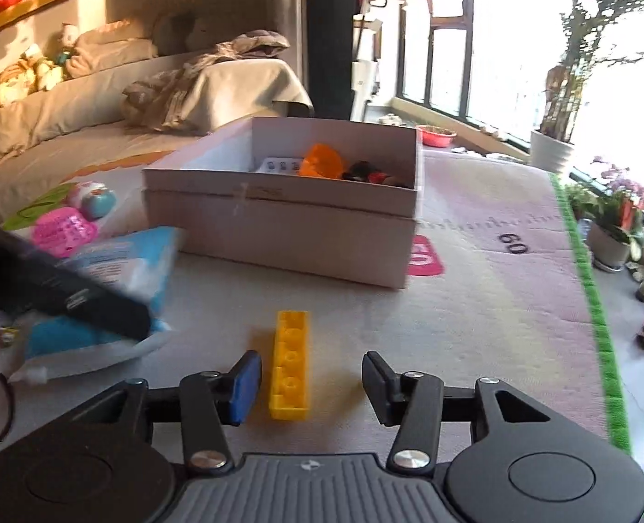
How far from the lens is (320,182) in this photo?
0.19 m

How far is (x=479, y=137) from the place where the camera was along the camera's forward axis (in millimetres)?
2480

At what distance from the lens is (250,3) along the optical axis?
4.130ft

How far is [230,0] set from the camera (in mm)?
1245

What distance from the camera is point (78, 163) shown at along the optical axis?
0.85 meters

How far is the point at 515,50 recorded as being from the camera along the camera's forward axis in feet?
6.54

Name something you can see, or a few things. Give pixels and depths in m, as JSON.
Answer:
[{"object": "mat", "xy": [490, 297], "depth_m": 0.213}, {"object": "yellow brick", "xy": [290, 366], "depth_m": 0.148}]

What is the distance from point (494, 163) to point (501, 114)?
2.57 metres

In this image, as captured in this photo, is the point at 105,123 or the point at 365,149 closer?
the point at 365,149

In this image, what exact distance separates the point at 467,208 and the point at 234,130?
0.26m

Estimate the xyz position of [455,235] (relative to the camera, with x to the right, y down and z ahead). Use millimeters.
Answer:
(114, -23, 280)

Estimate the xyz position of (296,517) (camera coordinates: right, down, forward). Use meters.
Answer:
(-0.003, 0.038, 0.041)

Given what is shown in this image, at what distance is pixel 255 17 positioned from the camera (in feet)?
4.25

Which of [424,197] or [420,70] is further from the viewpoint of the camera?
[420,70]

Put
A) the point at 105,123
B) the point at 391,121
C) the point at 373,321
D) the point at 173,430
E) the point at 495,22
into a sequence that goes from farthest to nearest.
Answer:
the point at 391,121 > the point at 495,22 > the point at 105,123 > the point at 373,321 > the point at 173,430

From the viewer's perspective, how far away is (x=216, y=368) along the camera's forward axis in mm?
163

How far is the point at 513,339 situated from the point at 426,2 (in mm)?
3308

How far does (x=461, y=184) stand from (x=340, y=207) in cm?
23.2
